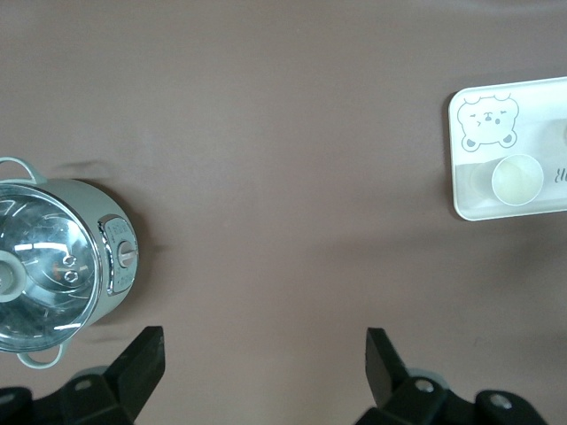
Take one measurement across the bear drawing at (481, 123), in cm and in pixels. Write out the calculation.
Physical span ≈ 9.0 cm
Edge pixels: (462, 126), (514, 120)
Apparent span = √((514 − 462)² + (126 − 120)²) = 52 px
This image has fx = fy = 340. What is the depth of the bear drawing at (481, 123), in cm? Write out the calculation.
Distance = focal length × physical span ÷ apparent span = 340 × 9.0 ÷ 52 = 58.8 cm
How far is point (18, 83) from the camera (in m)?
0.575
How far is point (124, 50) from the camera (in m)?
0.568
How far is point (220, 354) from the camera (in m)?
0.626
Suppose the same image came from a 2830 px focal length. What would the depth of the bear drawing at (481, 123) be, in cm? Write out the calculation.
Distance = focal length × physical span ÷ apparent span = 2830 × 9.0 ÷ 52 = 489.8 cm
